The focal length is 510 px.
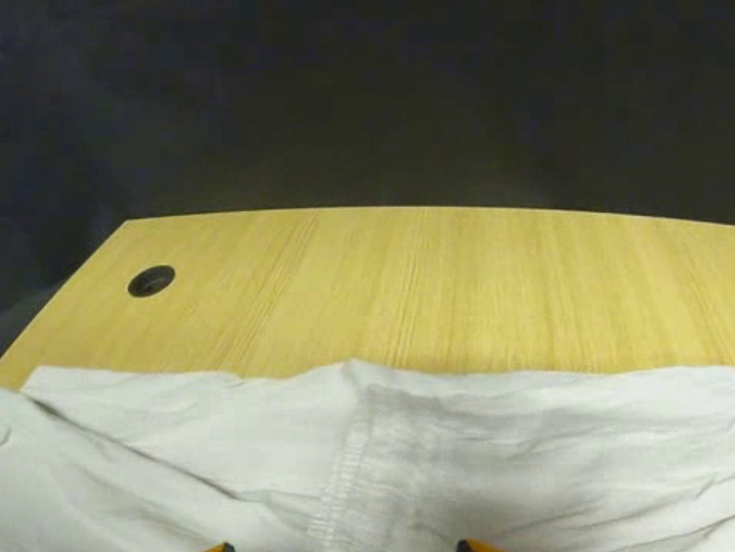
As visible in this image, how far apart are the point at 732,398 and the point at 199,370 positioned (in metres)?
0.42

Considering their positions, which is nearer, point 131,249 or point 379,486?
point 379,486

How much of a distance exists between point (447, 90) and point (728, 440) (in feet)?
1.27

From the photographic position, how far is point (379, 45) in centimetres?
40.0

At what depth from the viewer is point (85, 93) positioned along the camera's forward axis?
19.15 inches

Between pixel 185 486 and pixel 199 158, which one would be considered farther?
pixel 199 158

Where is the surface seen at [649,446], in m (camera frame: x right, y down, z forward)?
(0.169, 0.107, 0.241)

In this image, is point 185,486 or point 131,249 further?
point 131,249

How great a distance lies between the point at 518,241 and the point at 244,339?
0.29 meters

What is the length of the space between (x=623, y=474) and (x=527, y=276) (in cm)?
24.4

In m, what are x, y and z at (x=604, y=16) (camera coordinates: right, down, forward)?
(0.195, -0.249, 0.319)

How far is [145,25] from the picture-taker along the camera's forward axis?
41.1cm

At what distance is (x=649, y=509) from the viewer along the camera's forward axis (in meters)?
0.20

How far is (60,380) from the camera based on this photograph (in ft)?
1.22

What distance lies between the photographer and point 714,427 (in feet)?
0.80

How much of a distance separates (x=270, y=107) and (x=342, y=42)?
116 mm

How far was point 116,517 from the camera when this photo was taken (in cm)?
23.3

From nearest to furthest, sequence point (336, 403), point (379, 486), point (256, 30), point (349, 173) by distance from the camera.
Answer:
point (379, 486) < point (336, 403) < point (256, 30) < point (349, 173)

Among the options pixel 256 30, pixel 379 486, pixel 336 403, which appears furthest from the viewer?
pixel 256 30

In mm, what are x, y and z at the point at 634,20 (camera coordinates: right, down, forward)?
(219, -247, 313)

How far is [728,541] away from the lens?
6.44 inches

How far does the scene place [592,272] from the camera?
431mm

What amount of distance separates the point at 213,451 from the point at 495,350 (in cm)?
22.4
